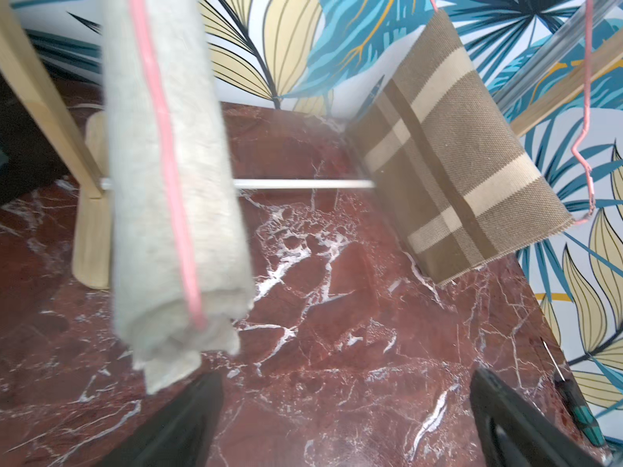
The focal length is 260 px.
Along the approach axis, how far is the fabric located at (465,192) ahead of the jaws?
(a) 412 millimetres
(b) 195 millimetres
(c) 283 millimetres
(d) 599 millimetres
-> c
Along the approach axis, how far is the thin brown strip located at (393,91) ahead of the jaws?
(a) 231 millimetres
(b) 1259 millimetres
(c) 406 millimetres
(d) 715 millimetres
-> c
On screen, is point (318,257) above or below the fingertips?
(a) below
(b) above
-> b
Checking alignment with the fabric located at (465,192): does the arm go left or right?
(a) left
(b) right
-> b
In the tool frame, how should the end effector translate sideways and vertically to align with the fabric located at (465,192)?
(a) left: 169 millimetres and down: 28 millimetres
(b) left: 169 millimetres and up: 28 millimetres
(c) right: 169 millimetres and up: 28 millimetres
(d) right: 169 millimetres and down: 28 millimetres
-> d
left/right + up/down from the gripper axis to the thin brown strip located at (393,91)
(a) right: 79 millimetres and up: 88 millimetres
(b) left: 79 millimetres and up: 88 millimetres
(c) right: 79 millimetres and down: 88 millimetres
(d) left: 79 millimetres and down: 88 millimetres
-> a
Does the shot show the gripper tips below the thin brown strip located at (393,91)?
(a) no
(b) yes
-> b
